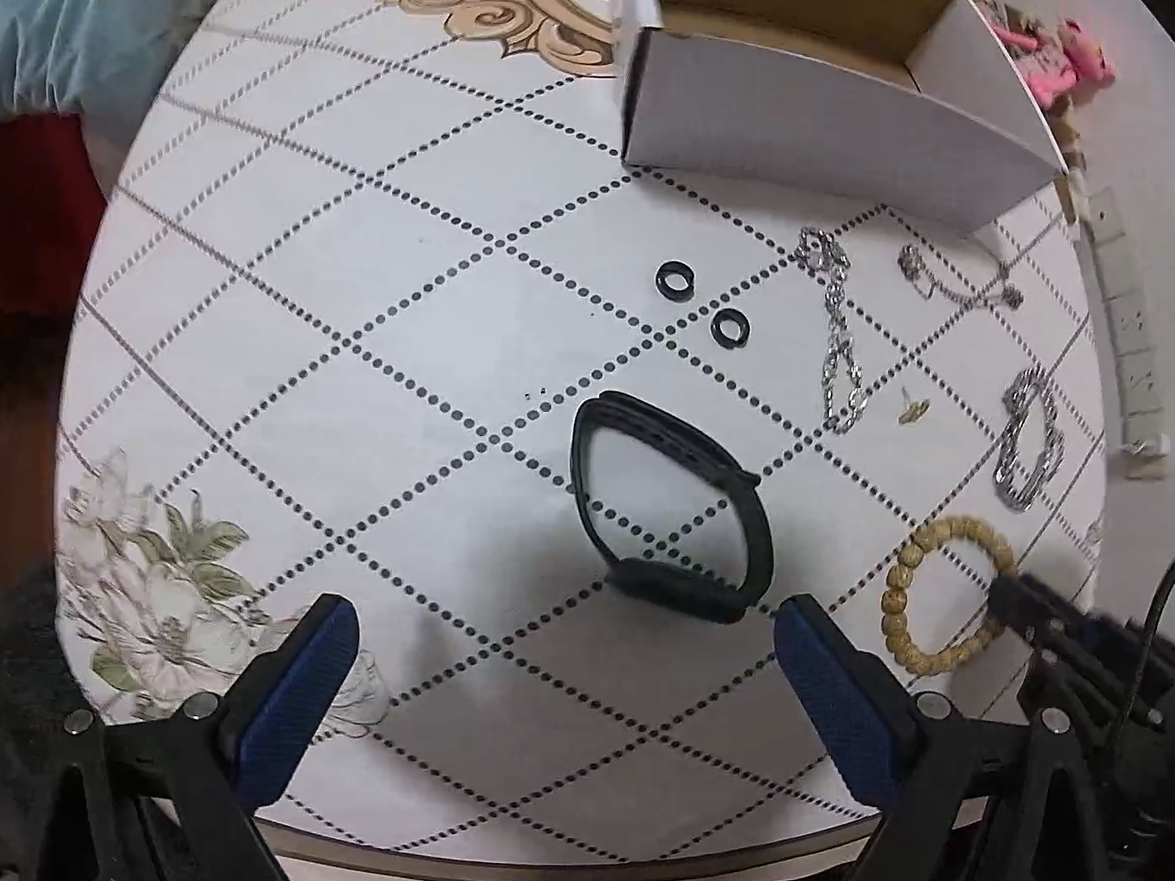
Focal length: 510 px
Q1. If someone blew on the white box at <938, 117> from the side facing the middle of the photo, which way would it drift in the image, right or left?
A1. right

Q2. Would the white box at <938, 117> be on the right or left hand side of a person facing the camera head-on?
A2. left

